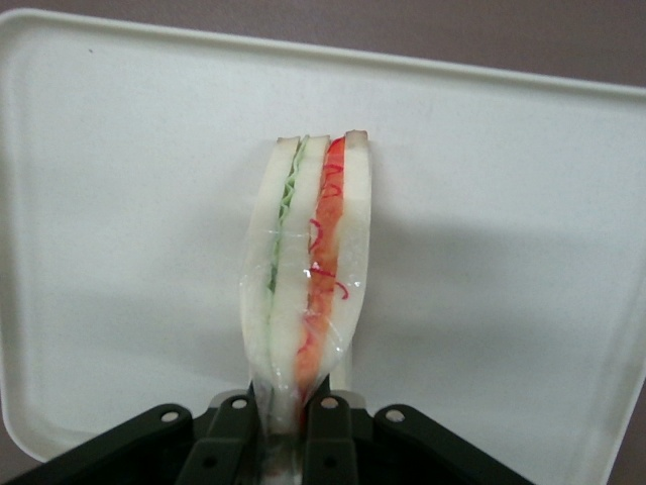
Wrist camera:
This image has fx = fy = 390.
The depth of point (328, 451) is 8.9 centimetres.
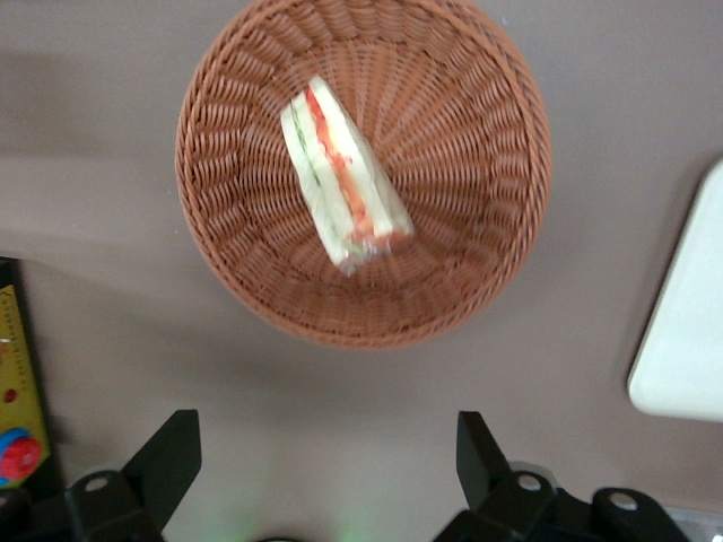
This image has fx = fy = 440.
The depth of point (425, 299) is 40.0 centimetres.
